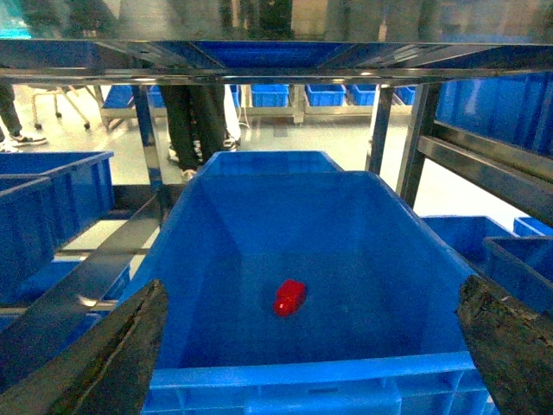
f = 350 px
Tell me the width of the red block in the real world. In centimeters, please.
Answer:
5.0 cm.
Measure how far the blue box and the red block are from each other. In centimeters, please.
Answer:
30.2 cm.
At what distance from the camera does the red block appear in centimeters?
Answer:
53.0 cm.
